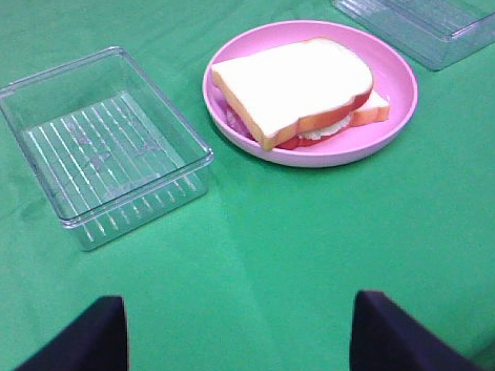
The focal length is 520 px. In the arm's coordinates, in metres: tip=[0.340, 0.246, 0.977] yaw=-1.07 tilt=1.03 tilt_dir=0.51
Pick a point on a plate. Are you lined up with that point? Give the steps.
Plate: pixel (351, 145)
Spot straight below the gripper: below the image
Error right in the image ~ 0.110 m
Error up in the image ~ 0.290 m
Image right, in the arm's axes = (cos(yaw), sin(yaw)) = (cos(-1.07), sin(-1.07)) = (0.480, -0.877)
Image up, in the arm's axes = (-sin(yaw), cos(yaw)) = (0.877, 0.480)
Move = error right * image right + error up * image up = 0.110 * (0.480, -0.877) + 0.290 * (0.877, 0.480) = (0.307, 0.043) m
New position = tip + move = (0.340, 0.246) + (0.307, 0.043) = (0.647, 0.289) m
Distance to move = sqrt(0.307**2 + 0.043**2) = 0.310 m
Lined up (within 0.02 m)? 0.310 >= 0.02, so no
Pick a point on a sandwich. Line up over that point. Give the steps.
Sandwich: pixel (297, 93)
Spot straight below the gripper: below the image
Error right in the image ~ 0.058 m
Error up in the image ~ 0.323 m
Image right, in the arm's axes = (cos(yaw), sin(yaw)) = (cos(-1.07), sin(-1.07)) = (0.480, -0.877)
Image up, in the arm's axes = (-sin(yaw), cos(yaw)) = (0.877, 0.480)
Move = error right * image right + error up * image up = 0.058 * (0.480, -0.877) + 0.323 * (0.877, 0.480) = (0.311, 0.104) m
New position = tip + move = (0.340, 0.246) + (0.311, 0.104) = (0.651, 0.350) m
Distance to move = sqrt(0.311**2 + 0.104**2) = 0.328 m
Lined up before the move (within 0.02 m)? 0.328 >= 0.02, so no
